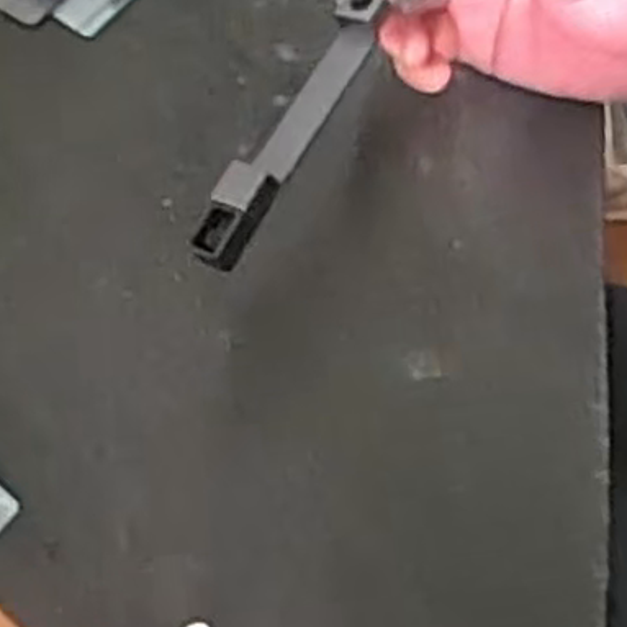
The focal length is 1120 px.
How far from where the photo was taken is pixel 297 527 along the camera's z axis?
372 mm

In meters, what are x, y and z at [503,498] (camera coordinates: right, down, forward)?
(0.062, 0.060, 0.377)

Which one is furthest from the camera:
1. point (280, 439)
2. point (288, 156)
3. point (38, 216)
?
point (38, 216)

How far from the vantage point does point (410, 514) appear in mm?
375

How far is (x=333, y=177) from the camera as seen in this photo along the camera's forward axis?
41.5 centimetres

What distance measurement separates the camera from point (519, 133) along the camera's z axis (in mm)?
429

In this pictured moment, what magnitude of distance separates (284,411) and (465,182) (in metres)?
0.111

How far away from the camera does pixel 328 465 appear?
0.380 metres

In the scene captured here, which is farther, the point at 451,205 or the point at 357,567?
the point at 451,205

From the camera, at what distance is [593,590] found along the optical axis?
0.368 meters

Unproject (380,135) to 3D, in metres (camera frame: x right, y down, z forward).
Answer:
(0.026, -0.068, 0.424)

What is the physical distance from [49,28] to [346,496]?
23.1cm

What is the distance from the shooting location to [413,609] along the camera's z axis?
14.38 inches

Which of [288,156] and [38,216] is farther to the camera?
[38,216]

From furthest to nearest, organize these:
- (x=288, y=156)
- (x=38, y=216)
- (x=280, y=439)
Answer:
(x=38, y=216)
(x=280, y=439)
(x=288, y=156)

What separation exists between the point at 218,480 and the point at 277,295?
0.070 meters

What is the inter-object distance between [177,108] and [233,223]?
11.9 cm

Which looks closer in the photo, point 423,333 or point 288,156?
point 288,156

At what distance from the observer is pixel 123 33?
45.2cm

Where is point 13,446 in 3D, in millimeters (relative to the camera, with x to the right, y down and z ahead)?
(-104, 46, 385)

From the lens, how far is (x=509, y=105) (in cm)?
43.4

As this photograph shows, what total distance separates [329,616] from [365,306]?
0.107 m

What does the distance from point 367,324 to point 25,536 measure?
0.451 ft
